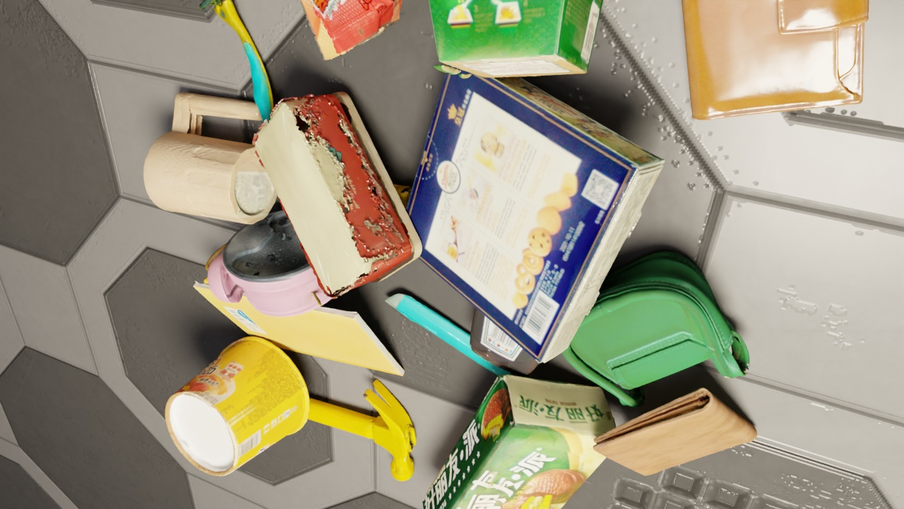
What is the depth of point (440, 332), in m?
0.669
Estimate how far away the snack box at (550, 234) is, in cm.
51.7
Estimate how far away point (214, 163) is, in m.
0.615
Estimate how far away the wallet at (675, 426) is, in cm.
57.4
